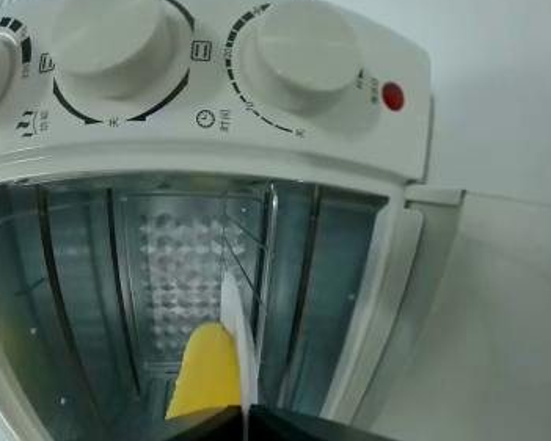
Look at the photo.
[INFO] depth of pixel column 451, row 174: 10.4cm
[INFO] pixel column 412, row 400 z distance from camera: 11.7cm
[INFO] estimated 3D distance, pixel column 60, row 341 to pixel column 77, row 146: 15.6cm
